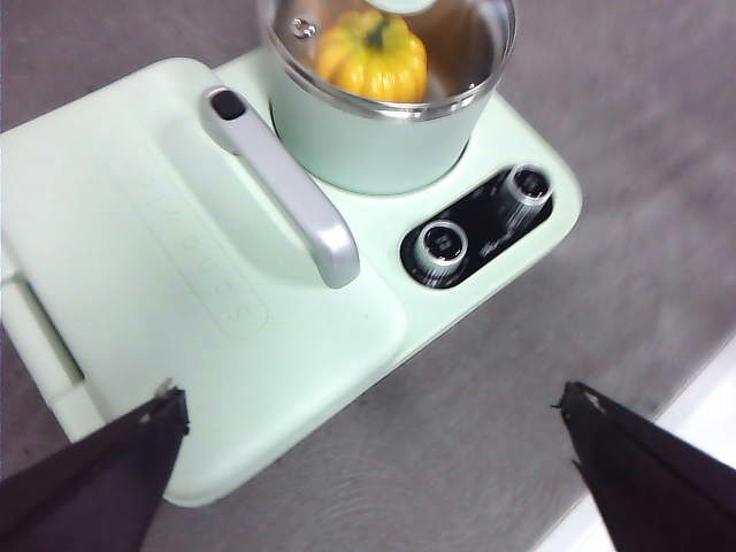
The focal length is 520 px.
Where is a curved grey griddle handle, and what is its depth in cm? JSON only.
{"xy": [282, 184], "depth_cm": 29.0}
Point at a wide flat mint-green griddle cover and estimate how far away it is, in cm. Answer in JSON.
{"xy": [173, 265], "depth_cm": 30.5}
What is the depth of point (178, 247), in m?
0.31
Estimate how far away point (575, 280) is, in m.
0.43
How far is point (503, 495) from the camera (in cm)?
35.9
